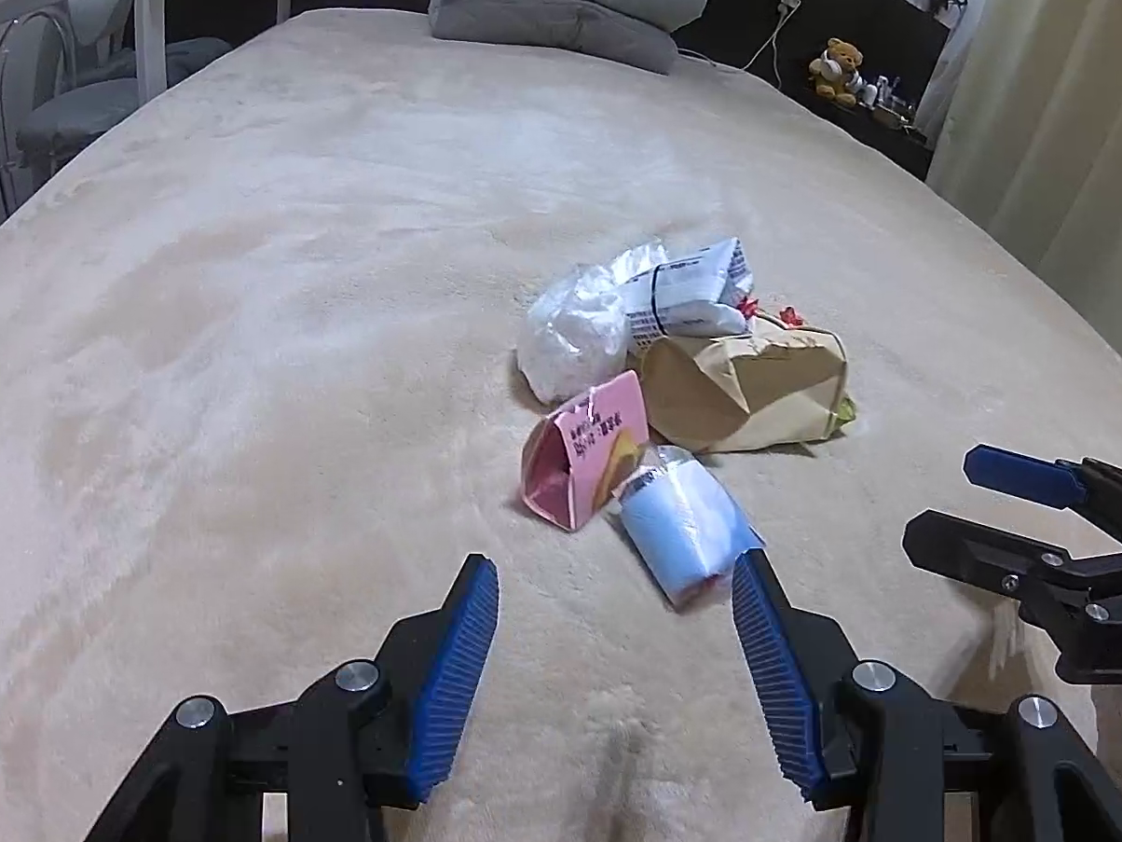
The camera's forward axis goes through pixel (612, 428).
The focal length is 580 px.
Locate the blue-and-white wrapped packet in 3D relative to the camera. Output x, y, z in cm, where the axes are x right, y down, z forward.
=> (2.2, 3.5, 19.4)
